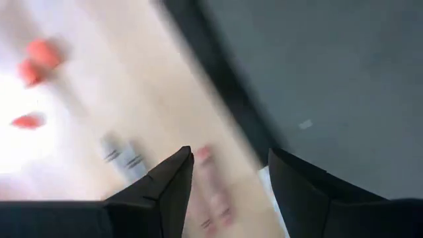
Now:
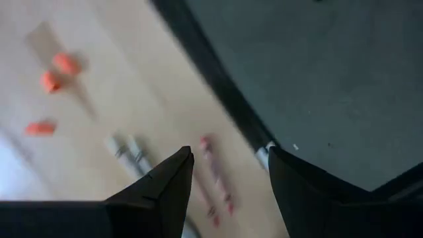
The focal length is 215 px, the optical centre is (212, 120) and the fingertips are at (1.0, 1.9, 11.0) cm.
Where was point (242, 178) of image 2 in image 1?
[242, 193]
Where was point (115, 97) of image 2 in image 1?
[105, 94]
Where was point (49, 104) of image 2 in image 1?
[32, 97]
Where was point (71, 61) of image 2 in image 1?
[51, 49]
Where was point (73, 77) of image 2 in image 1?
[56, 67]
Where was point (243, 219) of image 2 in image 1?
[240, 233]
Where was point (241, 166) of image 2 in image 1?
[241, 180]
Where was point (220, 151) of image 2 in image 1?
[219, 163]
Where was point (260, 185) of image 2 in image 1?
[260, 201]
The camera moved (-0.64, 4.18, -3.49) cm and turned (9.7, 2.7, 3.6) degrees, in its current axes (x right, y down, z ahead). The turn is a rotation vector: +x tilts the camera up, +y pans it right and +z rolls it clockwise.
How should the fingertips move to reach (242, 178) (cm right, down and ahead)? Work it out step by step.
In image 1: (242, 193)
Lens distortion: small
Corrected for the turn = (242, 193) rotated by (-9.7, -2.7, -3.6) degrees = (240, 234)
Parallax in y = 234 - 178 = 56 px
Pixels from centre = 234 - 120 = 114 px
Depth = (focal length * move down - pixels from centre * move ahead) / parallax = (215 * 4.18 - 114 * (-3.49)) / 56 = (898.7 - (-397.86)) / 56 = 1296.56 / 56 = 23.2 cm
Right of the camera = (x - centre x) * depth / focal length = (242 - 212) * 23.2 / 215 = 3.2 cm
Down from the camera = (y - centre y) * depth / focal length = (178 - 120) * 23.2 / 215 = 6.3 cm
From the fingertips = (right, down, depth) - fingertips = (3.2, 6.3, 23.2) - (1.0, 1.9, 11.0) = (2.2, 4.4, 12.2) cm
Between the fingers? no
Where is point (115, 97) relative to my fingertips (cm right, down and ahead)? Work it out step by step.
In image 1: (105, 94)
Lens distortion: small
Corrected for the turn = (105, 94) rotated by (-9.7, -2.7, -3.6) degrees = (92, 138)
Parallax in y = 138 - 97 = 41 px
Pixels from centre = 138 - 120 = 18 px
Depth = (focal length * move down - pixels from centre * move ahead) / parallax = (215 * 4.18 - 18 * (-3.49)) / 41 = (898.7 - (-62.82)) / 41 = 961.52 / 41 = 23.5 cm
Right of the camera = (x - centre x) * depth / focal length = (115 - 212) * 23.5 / 215 = -10.6 cm
Down from the camera = (y - centre y) * depth / focal length = (97 - 120) * 23.5 / 215 = -2.5 cm
From the fingertips = (right, down, depth) - fingertips = (-10.6, -2.5, 23.5) - (1.0, 1.9, 11.0) = (-11.6, -4.4, 12.5) cm
Between the fingers? no
